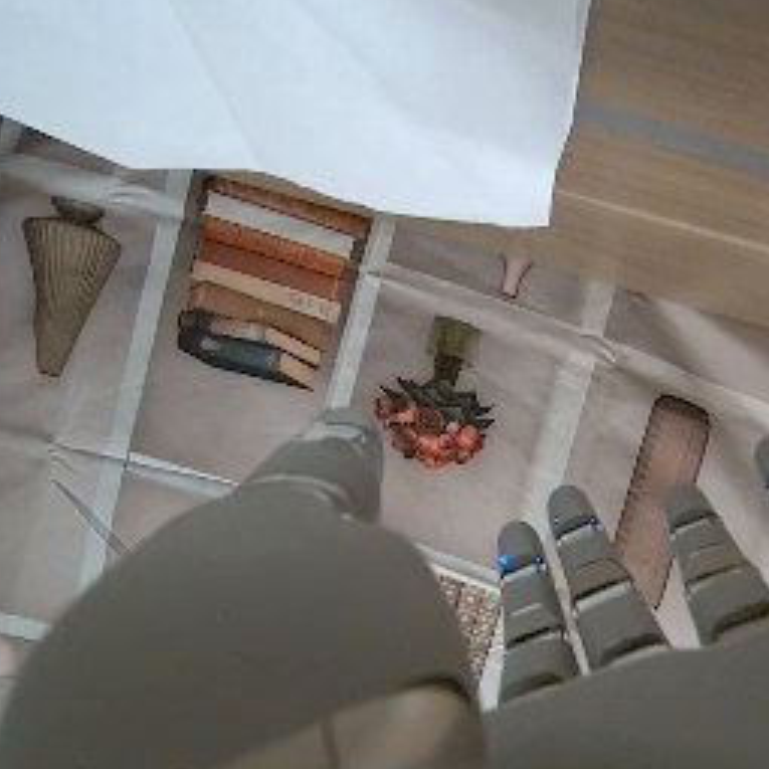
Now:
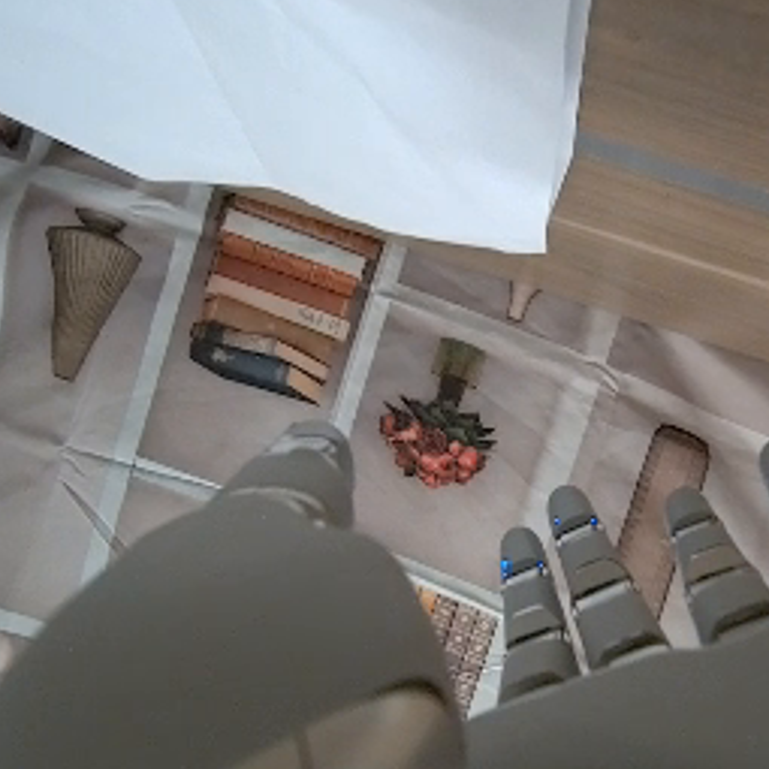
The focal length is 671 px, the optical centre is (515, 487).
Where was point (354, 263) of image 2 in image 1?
[342, 243]
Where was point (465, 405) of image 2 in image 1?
[462, 384]
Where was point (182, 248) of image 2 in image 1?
[164, 235]
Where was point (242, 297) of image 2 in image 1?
[228, 282]
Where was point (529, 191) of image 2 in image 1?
[533, 166]
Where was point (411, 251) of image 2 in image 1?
[401, 229]
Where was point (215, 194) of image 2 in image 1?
[196, 178]
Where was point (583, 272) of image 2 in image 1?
[577, 243]
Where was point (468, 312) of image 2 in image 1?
[460, 288]
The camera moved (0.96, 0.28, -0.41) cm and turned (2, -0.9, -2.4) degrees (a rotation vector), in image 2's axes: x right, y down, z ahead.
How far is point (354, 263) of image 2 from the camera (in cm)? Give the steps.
In image 1: (342, 243)
Lens distortion: small, but non-square pixels can throw off triangulation
Depth ≈ 56.4 cm
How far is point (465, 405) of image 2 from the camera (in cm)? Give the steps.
In image 1: (462, 384)
Lens distortion: small, but non-square pixels can throw off triangulation
Depth ≈ 56.4 cm
